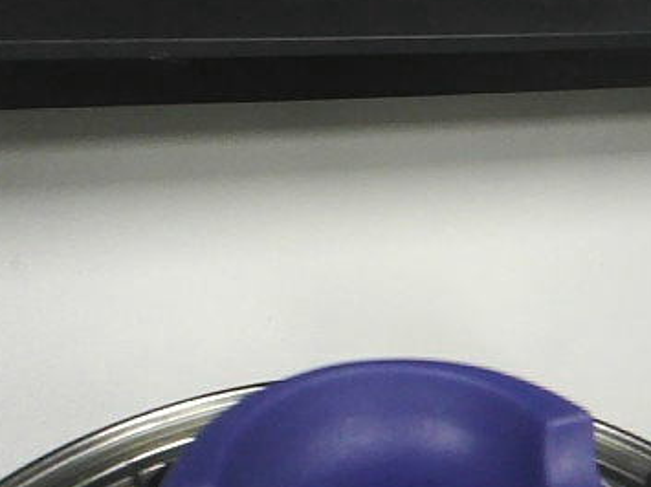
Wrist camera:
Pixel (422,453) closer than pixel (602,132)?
yes
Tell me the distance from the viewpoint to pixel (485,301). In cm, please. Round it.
44cm
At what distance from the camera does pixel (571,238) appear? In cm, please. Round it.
44cm
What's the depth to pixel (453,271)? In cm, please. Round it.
43cm
